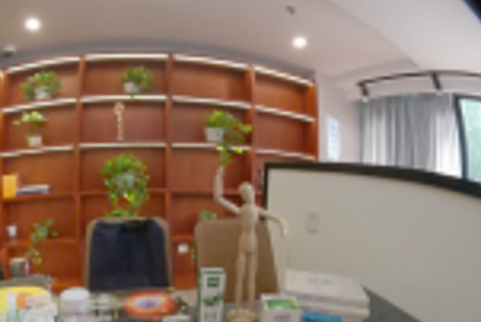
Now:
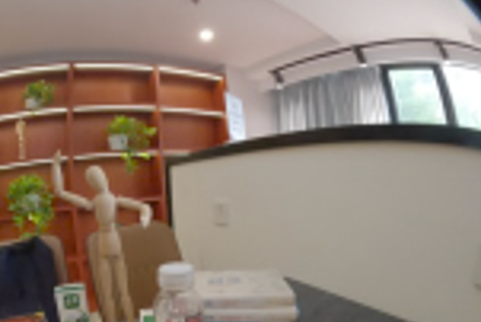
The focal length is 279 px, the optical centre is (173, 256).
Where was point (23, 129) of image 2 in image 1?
[122, 111]
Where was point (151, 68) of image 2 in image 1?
[247, 67]
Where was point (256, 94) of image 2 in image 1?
[343, 102]
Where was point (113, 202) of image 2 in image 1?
[256, 212]
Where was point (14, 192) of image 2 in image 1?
[110, 170]
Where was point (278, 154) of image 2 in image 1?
[368, 181]
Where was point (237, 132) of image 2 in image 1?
[333, 150]
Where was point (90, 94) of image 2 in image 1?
[188, 85]
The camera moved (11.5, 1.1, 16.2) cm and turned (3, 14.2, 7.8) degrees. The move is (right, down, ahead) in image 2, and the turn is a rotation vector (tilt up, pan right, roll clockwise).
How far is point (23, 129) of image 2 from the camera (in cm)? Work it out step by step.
Same point in image 1: (122, 111)
Lens distortion: too large to triangulate
Estimated depth ~ 192.9 cm
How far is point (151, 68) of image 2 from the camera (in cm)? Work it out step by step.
Same point in image 1: (247, 67)
Lens distortion: too large to triangulate
Estimated depth ~ 215.9 cm
